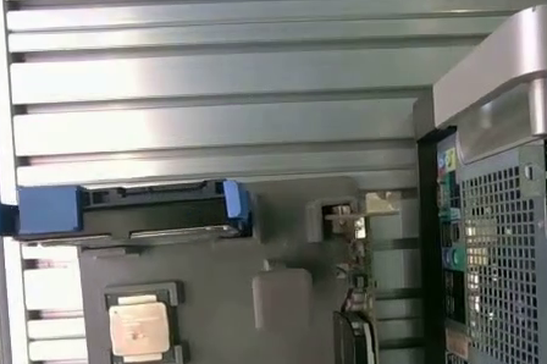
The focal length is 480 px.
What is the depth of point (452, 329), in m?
0.352
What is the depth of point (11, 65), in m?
0.370
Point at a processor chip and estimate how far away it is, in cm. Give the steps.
Position in the image: (139, 316)
Edge pixels: (137, 295), (142, 361)
Span in pixels = √((142 - 137)² + (361 - 295)²) = 66 px
True span ≈ 4.9 cm
Distance = focal length × true span / span in pixels = 480 × 4.9 / 66 = 35.6 cm
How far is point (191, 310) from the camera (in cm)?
37.0
